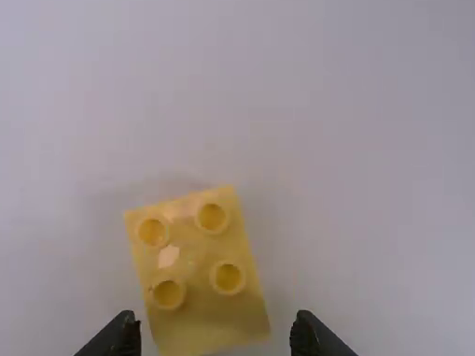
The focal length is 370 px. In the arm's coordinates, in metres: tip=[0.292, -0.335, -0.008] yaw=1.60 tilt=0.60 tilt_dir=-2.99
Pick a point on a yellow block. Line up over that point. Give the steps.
Yellow block: at (196, 268)
Going straight down, the gripper lands at: (213, 331)
Gap right in the picture ≈ -0.004 m
Gap up in the picture ≈ 0.016 m
Picture right, in the arm's axes = (cos(yaw), sin(yaw)) = (cos(1.60), sin(1.60)) = (-0.029, 1.000)
Picture up, in the arm's axes = (-sin(yaw), cos(yaw)) = (-1.000, -0.029)
Move = gap right × picture right + gap up × picture up = -0.004 × (-0.029, 1.000) + 0.016 × (-1.000, -0.029) = (-0.016, -0.004) m
Target = tip + move = (0.292, -0.335) + (-0.016, -0.004) = (0.276, -0.339) m
Distance to move = √((-0.016)² + (-0.004)²) = 0.016 m
Lined up before moving (within 0.02 m)? 0.016 < 0.02, so yes
